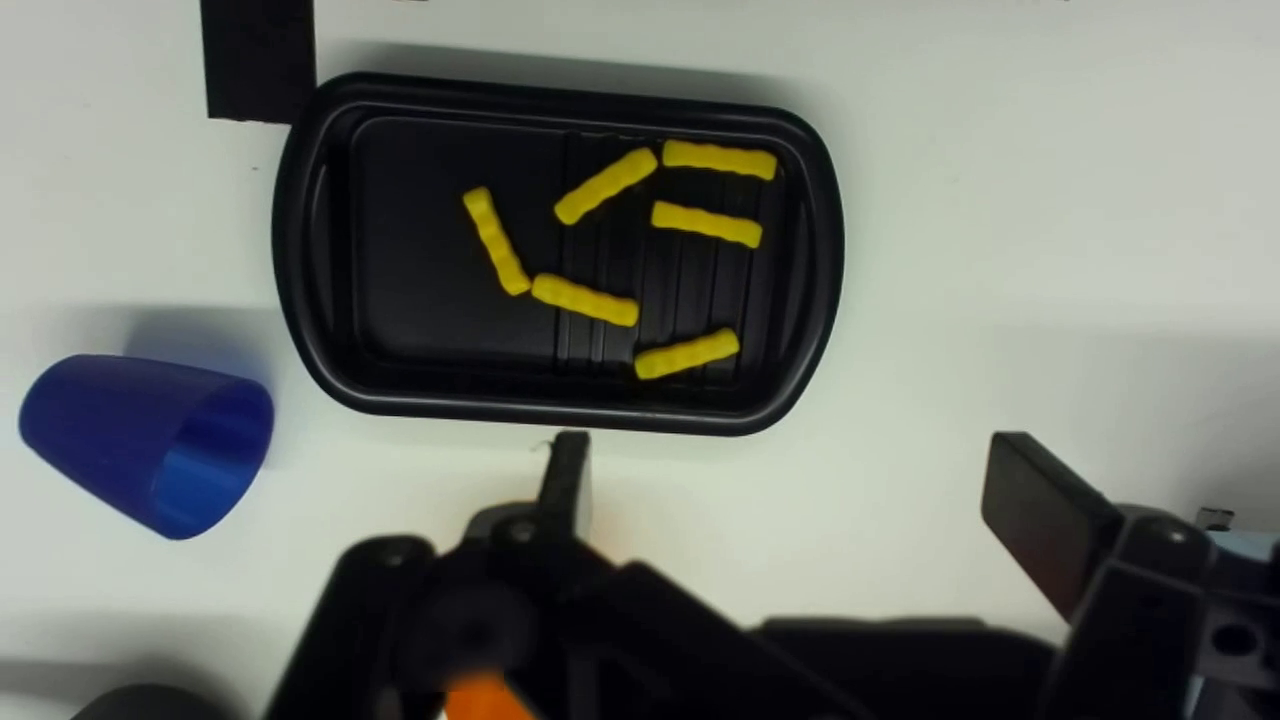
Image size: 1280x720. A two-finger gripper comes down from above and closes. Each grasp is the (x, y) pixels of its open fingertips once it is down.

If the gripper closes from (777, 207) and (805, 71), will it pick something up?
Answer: No

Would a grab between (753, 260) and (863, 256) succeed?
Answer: Yes

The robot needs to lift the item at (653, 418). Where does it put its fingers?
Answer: [[557, 431], [560, 361]]

